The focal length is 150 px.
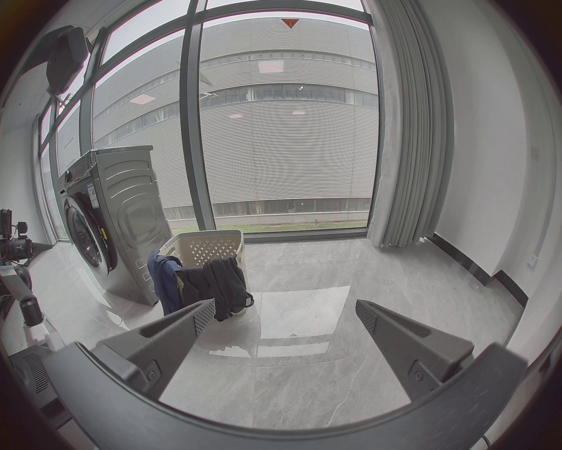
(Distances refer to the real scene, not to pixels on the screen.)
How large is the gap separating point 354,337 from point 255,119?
1414 millimetres

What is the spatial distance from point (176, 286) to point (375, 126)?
5.438 ft

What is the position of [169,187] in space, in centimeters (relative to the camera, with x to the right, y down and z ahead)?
(-96.0, -32.1, 110.8)

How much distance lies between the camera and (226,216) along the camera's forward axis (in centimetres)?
126.8

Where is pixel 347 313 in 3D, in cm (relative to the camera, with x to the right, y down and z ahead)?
(32.1, 42.8, 64.0)

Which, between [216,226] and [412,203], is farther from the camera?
[216,226]

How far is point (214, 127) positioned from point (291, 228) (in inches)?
40.61

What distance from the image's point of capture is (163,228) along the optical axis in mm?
792

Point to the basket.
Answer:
(205, 246)

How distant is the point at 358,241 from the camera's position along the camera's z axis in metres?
1.235

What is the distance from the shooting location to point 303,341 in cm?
53.6

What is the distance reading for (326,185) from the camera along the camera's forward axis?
119.4 cm

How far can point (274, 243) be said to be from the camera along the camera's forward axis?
4.177 feet

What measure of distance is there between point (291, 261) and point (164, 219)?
34.58 inches

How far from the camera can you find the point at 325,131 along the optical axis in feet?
3.330

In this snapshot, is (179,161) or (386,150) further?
(179,161)

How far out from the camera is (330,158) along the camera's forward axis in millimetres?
1104

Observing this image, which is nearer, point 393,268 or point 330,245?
point 393,268
